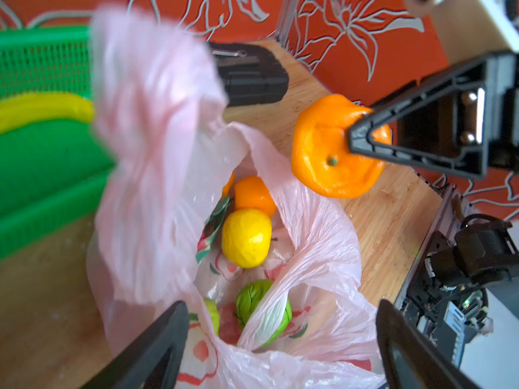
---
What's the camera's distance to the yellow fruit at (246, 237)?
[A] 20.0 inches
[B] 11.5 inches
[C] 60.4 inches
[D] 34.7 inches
[B] 11.5 inches
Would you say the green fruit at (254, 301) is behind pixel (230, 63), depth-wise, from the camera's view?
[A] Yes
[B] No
[B] No
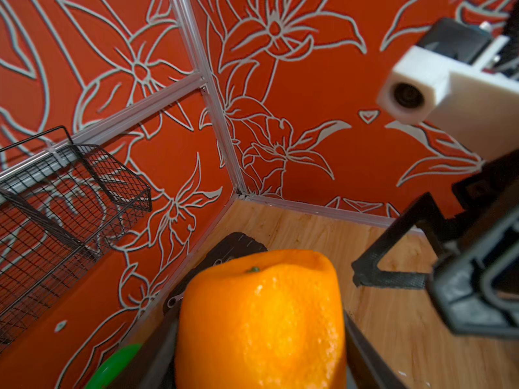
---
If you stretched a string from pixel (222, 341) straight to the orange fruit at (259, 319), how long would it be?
0.5 inches
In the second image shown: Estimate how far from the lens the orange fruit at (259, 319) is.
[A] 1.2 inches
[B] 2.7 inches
[B] 2.7 inches
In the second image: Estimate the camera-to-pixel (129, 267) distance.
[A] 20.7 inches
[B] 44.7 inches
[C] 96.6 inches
[A] 20.7 inches
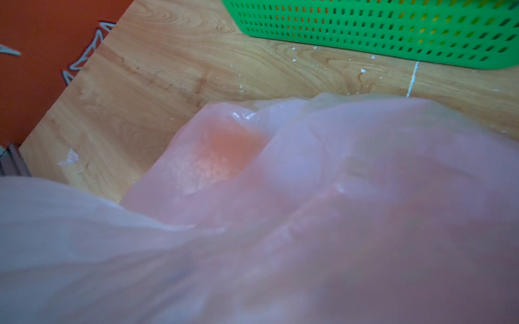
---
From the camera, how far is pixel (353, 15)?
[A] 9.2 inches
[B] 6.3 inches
[B] 6.3 inches
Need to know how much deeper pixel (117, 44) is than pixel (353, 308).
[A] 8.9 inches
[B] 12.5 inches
[B] 12.5 inches
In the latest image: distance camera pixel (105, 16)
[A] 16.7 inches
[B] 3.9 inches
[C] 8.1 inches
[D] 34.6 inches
[A] 16.7 inches
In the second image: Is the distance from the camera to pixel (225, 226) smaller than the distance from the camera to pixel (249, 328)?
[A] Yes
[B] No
[B] No
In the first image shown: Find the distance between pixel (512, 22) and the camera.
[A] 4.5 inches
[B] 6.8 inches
[A] 4.5 inches
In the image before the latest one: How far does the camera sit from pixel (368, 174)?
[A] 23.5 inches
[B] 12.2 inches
[A] 23.5 inches
